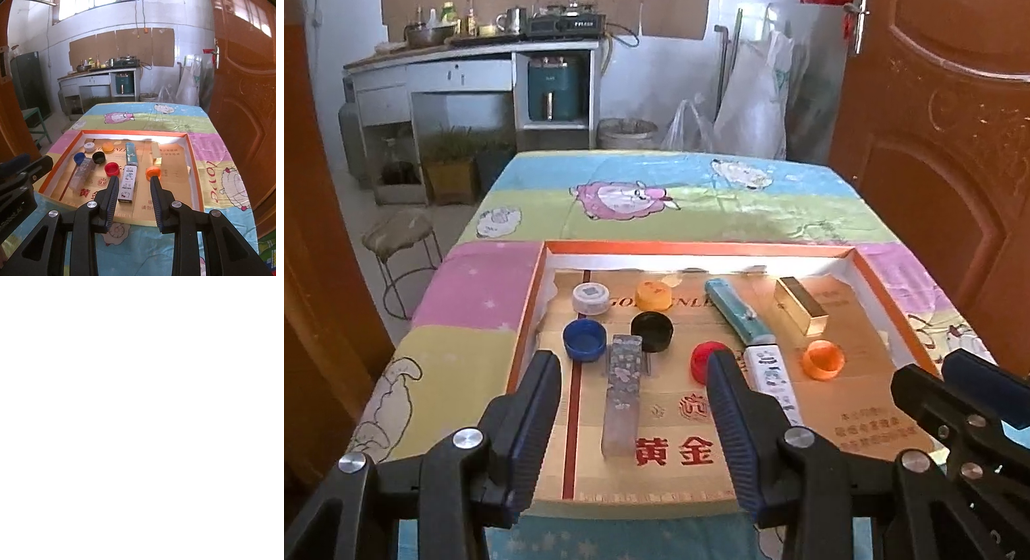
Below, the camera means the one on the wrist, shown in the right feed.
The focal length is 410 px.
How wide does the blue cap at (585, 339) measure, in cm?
Best guess: 3.1 cm.
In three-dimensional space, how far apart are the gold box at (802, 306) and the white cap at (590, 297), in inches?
They're about 6.7 in apart.
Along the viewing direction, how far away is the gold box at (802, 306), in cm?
Approximately 30.3 cm.
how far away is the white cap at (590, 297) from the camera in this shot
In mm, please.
Roughly 313 mm from the viewpoint.
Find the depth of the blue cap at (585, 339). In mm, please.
It's roughly 277 mm from the lens.
